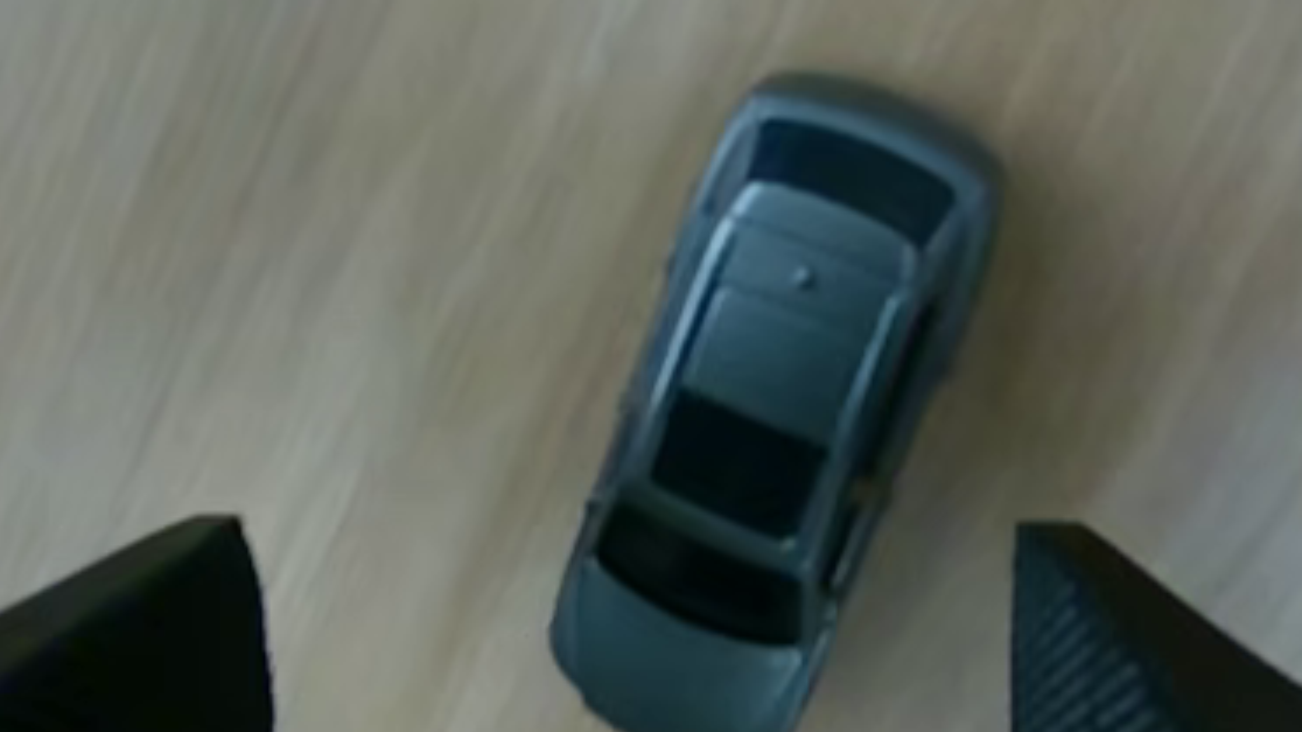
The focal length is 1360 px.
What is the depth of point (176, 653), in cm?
9.9
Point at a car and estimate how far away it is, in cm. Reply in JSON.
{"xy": [831, 250], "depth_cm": 11.5}
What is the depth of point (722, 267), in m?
0.12
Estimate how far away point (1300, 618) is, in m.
0.14
